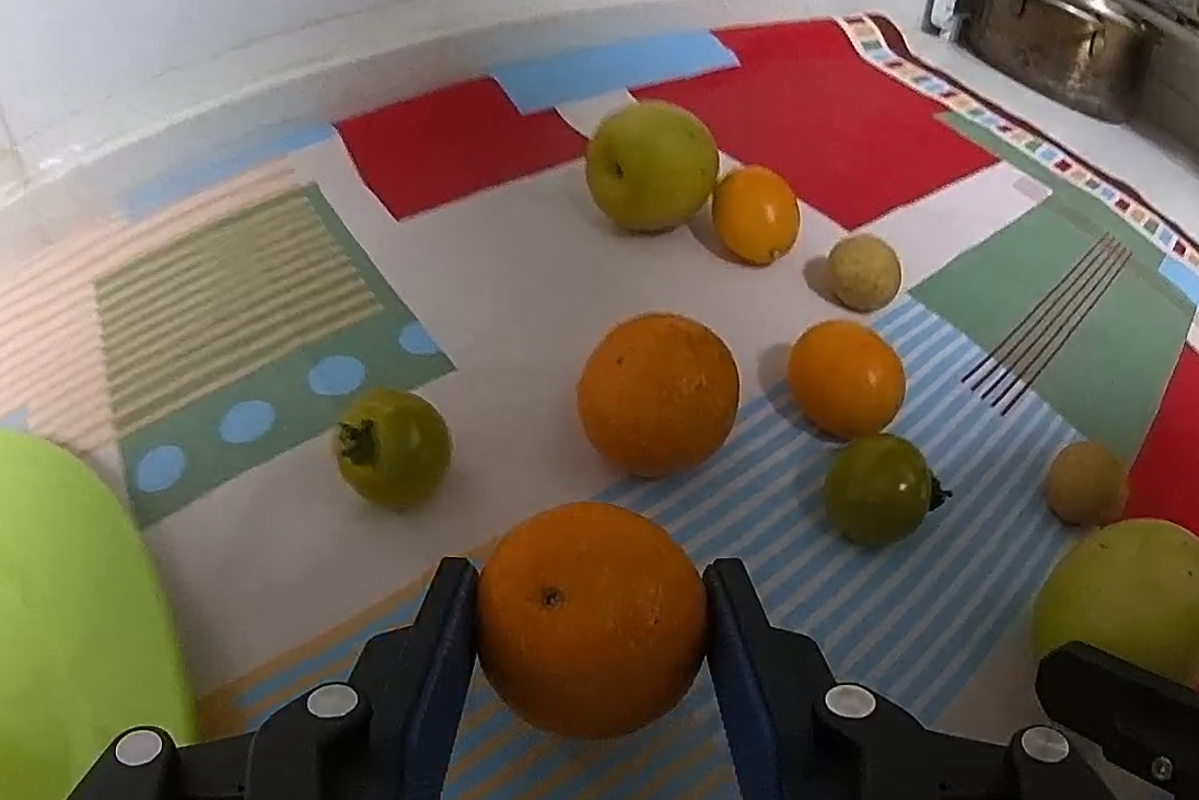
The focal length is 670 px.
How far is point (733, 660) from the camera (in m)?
0.095
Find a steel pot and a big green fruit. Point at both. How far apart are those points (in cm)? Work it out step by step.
Steel pot: at (1056, 33), depth ~ 41.5 cm
Big green fruit: at (649, 157), depth ~ 22.3 cm
Difference across the image ~ 45.4 cm
Depth difference = 41.5 - 22.3 = 19.2 cm
Straight-line distance = sqrt(difference across the image**2 + depth difference**2) = sqrt(45.4**2 + 19.2**2) = 49.3 cm
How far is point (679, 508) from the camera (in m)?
0.172
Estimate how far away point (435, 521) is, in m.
0.166
